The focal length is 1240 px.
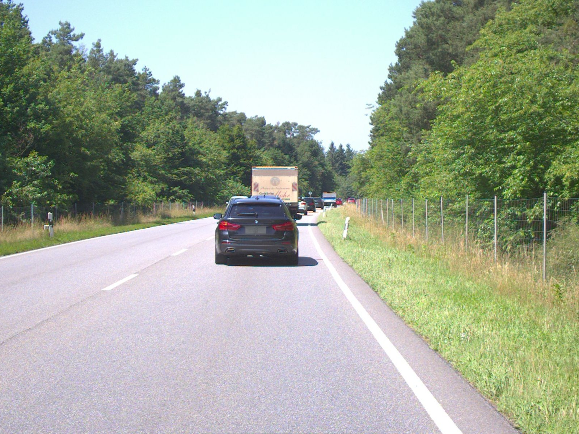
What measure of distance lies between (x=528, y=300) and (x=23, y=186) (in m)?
41.6

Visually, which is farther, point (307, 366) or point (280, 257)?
point (280, 257)

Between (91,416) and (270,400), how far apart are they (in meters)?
1.36

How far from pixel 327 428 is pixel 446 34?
7279 cm

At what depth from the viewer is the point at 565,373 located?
10212 mm

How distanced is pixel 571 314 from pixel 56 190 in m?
42.8

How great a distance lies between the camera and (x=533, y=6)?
52.1m

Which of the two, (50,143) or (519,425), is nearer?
(519,425)

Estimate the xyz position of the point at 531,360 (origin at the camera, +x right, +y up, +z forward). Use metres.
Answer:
(2.10, -1.24, 10.81)

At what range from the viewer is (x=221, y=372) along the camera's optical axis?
10752 mm

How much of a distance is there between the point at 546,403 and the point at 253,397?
2.29 metres

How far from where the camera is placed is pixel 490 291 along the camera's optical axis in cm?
1841

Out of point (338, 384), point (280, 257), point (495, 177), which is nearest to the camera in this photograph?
point (338, 384)

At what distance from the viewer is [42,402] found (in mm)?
9132

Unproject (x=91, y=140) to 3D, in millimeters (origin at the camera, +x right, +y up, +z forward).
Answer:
(-10605, 4077, 66316)

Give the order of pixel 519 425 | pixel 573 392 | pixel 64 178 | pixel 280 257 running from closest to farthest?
1. pixel 519 425
2. pixel 573 392
3. pixel 280 257
4. pixel 64 178

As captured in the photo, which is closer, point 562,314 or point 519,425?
point 519,425

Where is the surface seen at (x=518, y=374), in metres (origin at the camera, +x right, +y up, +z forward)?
(1.81, -1.24, 9.83)

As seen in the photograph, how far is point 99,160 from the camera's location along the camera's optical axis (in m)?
66.0

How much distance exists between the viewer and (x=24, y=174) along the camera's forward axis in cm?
5644

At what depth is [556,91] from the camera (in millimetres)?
36773

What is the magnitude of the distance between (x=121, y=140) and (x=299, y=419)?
198ft

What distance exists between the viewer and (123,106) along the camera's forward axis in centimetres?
7017
